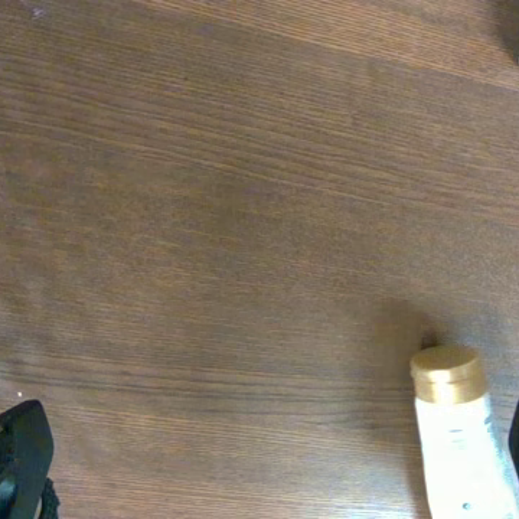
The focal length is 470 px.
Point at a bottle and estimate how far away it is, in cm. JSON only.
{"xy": [473, 485], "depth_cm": 34.4}
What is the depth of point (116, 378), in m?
0.322
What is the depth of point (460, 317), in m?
0.360
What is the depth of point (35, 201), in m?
0.310
